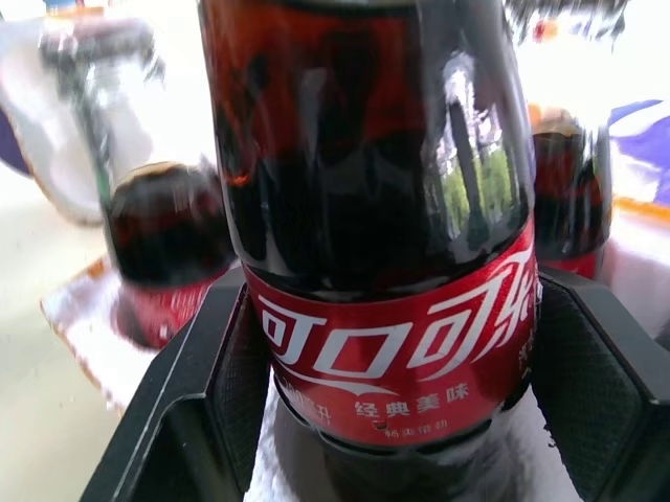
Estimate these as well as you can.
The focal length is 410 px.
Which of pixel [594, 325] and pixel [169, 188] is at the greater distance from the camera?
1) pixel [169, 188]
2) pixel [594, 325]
1

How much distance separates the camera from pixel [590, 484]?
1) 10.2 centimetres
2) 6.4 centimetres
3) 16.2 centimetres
2

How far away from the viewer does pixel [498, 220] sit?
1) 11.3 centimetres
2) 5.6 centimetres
2

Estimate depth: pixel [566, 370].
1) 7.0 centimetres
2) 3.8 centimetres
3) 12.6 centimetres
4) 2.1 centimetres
1

